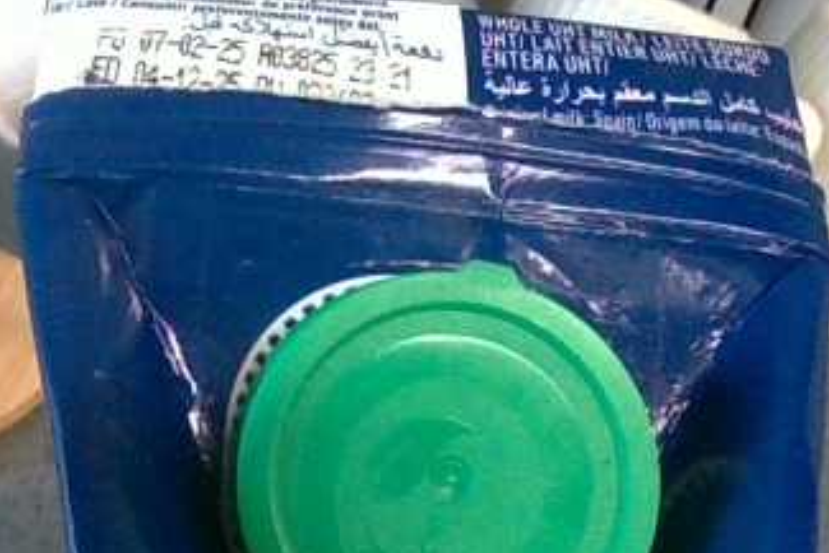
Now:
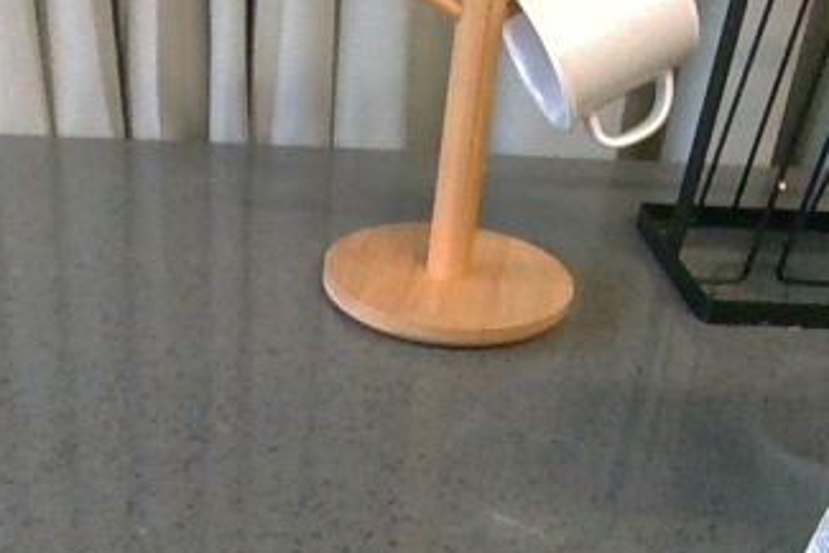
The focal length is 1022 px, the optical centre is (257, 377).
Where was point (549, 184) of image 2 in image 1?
hidden
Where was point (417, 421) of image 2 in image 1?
out of view
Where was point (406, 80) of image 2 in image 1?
out of view
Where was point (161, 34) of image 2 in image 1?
out of view
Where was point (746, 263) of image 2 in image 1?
hidden
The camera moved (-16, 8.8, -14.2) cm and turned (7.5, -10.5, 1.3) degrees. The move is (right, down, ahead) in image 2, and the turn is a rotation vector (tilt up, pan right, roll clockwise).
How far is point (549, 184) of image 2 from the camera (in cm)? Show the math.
Same point in image 1: hidden, so can't triangulate
Estimated depth ≈ 68.5 cm
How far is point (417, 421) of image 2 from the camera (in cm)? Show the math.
Same point in image 1: out of view, so can't triangulate
Estimated depth ≈ 42.1 cm
